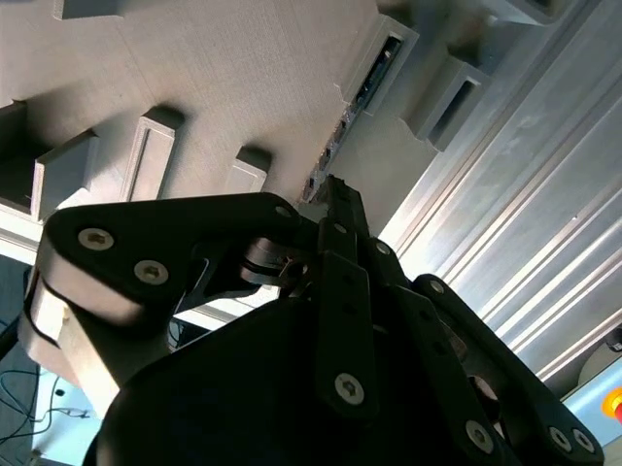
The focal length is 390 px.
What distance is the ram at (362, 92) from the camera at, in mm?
approx. 156 mm

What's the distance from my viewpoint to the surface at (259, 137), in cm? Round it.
approx. 19 cm

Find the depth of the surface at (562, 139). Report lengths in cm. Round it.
approx. 19 cm

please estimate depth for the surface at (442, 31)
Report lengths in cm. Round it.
approx. 16 cm

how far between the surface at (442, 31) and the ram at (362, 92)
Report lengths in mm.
approx. 47 mm

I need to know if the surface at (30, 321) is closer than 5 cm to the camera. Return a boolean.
false

